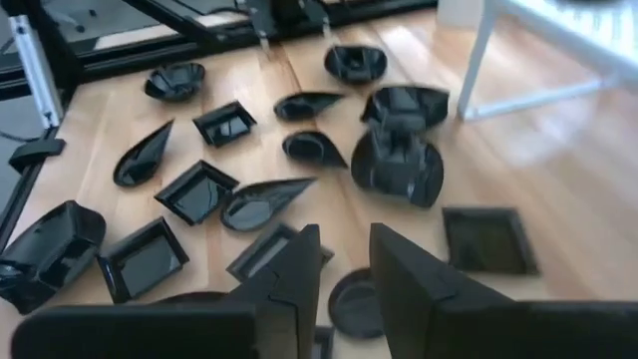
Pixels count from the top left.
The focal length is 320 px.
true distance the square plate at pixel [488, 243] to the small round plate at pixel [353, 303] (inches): 4.8
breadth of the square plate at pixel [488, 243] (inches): 2.4
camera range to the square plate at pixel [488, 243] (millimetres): 261
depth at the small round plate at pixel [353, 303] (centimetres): 23.6
